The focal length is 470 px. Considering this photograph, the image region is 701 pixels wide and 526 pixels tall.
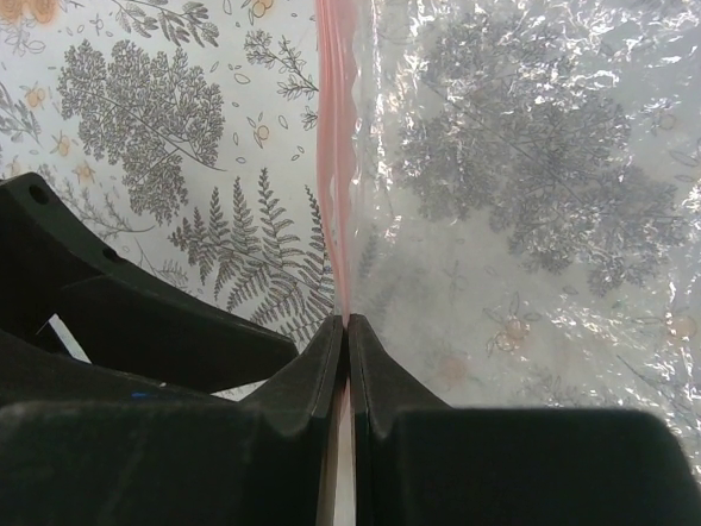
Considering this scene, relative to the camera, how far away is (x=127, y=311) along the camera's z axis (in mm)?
167

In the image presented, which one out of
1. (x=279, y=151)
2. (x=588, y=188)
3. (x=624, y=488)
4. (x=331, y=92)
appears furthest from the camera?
(x=279, y=151)

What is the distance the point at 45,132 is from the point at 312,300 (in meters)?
0.25

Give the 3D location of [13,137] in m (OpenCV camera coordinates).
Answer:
(-0.265, -0.099, 0.363)

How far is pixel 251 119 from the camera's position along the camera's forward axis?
0.26 m

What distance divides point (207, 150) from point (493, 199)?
0.17 metres

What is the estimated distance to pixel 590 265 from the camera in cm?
18.9

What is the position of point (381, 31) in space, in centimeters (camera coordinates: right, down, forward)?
(1.4, -10.6, 21.4)

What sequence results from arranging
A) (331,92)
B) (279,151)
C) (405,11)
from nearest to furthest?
(405,11) → (331,92) → (279,151)

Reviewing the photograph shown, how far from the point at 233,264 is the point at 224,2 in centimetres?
14.4

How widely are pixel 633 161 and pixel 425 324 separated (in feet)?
0.36

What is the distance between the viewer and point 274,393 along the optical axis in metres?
0.09

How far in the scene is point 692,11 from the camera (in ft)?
0.53

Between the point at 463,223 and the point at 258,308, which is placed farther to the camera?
the point at 258,308

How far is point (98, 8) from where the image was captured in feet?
0.98

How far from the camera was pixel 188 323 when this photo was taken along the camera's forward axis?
17.1 cm

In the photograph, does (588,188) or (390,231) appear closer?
(588,188)

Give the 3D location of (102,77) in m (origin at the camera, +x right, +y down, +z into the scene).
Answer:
(-0.163, -0.122, 0.305)

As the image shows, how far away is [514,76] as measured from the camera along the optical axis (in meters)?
0.19

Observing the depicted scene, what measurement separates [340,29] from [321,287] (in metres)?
0.13

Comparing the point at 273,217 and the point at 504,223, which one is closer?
the point at 504,223

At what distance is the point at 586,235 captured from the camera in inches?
7.40

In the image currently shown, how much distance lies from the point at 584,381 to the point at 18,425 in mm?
208
